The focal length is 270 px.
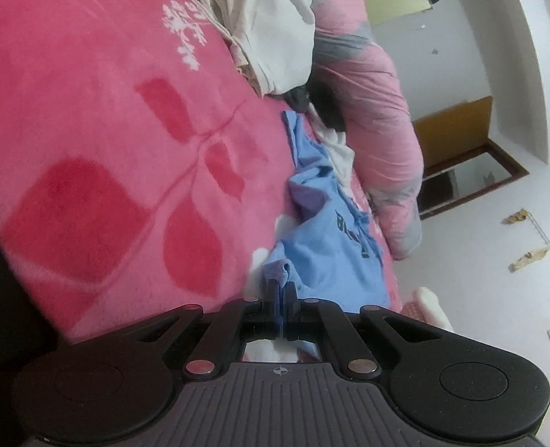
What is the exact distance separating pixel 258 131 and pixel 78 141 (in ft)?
0.788

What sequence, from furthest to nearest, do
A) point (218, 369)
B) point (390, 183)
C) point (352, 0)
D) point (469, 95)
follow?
point (469, 95)
point (390, 183)
point (352, 0)
point (218, 369)

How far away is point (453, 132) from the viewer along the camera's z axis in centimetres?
219.4

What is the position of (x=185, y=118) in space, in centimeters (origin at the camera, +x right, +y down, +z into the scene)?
(-5.5, -6.4, 15.2)

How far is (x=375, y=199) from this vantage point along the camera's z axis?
3.540ft

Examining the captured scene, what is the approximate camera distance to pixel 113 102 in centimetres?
9.0

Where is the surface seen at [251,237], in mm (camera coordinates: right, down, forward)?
(-17, 10, 190)

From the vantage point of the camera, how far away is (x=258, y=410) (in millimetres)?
50

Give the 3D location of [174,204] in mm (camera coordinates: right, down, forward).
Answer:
(-48, -9, 125)

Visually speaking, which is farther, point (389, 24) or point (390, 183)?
point (389, 24)

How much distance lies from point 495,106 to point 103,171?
3.402 m

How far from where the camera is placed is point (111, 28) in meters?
0.095

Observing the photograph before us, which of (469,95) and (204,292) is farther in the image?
(469,95)

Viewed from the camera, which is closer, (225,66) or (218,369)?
(218,369)

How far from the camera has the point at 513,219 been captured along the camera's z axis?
1.555 m

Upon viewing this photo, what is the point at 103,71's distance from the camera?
84mm

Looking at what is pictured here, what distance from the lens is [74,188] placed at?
7.4 centimetres

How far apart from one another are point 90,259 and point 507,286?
80.28 inches

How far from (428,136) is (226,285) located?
2739 millimetres

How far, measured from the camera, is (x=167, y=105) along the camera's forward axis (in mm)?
132

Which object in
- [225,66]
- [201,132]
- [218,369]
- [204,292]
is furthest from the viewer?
[225,66]

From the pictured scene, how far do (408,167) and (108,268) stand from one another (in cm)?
100.5

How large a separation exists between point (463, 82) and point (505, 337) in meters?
2.372
